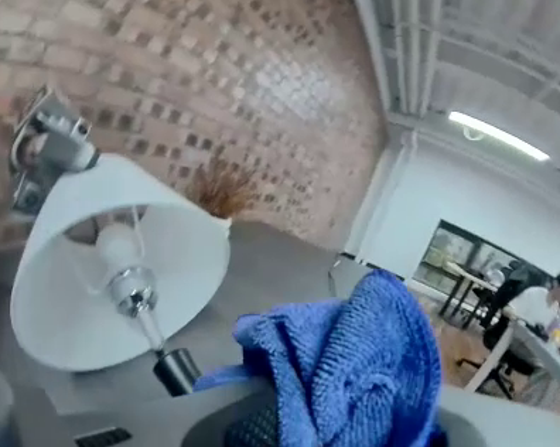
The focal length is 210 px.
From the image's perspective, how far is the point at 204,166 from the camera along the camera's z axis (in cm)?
92.4

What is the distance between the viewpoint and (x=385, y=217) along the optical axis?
11.253 feet

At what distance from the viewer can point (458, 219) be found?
2.82 metres

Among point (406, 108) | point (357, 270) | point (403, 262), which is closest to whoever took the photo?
point (357, 270)

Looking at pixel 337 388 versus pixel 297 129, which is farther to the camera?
pixel 297 129

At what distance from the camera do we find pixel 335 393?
0.06 meters

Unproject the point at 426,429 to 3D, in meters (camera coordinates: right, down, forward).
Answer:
(0.044, 0.066, 0.038)

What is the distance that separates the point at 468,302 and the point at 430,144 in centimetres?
275.7

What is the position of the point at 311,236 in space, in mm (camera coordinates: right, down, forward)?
(333, 138, 2249)

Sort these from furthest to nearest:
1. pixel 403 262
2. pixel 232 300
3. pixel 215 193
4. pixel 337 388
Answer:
pixel 403 262, pixel 215 193, pixel 232 300, pixel 337 388

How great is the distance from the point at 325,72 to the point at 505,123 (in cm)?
266.4

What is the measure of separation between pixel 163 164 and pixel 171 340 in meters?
0.68

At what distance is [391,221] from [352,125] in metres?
2.05

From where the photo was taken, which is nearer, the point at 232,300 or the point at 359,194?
the point at 232,300

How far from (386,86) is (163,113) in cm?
264.2

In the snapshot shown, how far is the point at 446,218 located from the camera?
2.93m

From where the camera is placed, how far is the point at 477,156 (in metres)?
2.28

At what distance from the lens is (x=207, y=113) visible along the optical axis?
2.734ft

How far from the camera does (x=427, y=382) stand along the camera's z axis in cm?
4.9

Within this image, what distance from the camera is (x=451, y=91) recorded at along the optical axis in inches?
81.64

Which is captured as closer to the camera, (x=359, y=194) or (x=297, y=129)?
(x=297, y=129)

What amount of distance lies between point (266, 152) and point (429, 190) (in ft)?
10.27

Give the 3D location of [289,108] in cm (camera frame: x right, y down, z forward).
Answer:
(3.2, -66.4, 120.3)
